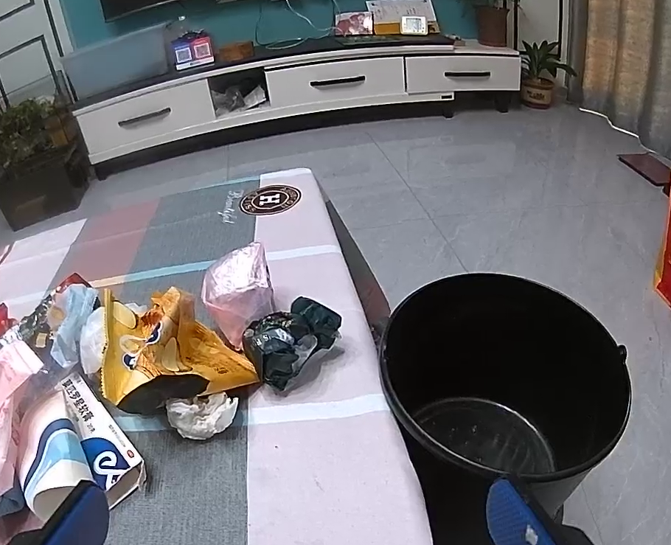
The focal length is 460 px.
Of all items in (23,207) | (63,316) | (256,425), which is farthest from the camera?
(23,207)

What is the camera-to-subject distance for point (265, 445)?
1.017 ft

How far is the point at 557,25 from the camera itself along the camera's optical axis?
81.61 inches

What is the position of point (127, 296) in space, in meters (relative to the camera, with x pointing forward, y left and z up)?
(0.467, 0.229, -0.021)

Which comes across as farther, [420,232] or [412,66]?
[412,66]

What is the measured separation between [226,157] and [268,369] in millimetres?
1677

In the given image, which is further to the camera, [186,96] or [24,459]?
[186,96]

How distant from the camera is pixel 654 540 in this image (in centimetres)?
53.5

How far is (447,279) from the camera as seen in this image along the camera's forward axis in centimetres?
42.8

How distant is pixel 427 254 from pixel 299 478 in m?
0.964

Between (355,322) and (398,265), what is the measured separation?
0.780m

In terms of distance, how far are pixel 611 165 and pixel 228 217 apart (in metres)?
1.751

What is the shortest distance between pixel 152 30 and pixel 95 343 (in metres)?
1.785

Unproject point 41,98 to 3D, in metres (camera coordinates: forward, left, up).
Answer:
(1.811, 1.416, 0.945)

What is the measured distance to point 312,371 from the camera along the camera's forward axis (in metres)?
0.364

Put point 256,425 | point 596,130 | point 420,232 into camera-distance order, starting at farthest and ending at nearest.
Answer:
point 596,130 → point 420,232 → point 256,425

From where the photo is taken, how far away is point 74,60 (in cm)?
159.3

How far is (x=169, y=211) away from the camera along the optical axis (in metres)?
0.616

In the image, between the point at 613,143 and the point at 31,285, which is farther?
the point at 613,143

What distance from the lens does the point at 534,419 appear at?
1.568ft

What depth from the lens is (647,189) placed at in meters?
1.494

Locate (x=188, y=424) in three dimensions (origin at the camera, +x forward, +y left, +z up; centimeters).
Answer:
(29.9, 10.5, -10.6)

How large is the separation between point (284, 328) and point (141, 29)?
1829mm
